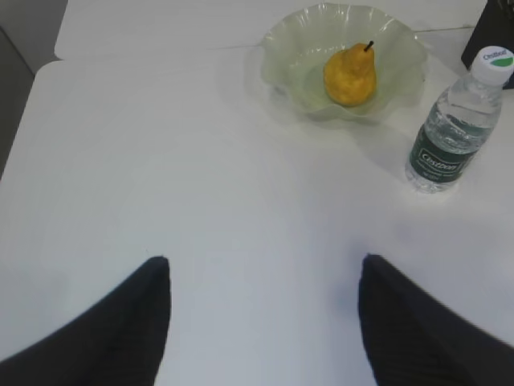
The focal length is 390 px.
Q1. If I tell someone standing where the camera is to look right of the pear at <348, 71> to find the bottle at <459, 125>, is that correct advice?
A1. yes

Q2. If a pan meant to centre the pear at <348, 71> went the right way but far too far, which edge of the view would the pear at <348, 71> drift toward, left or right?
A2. left

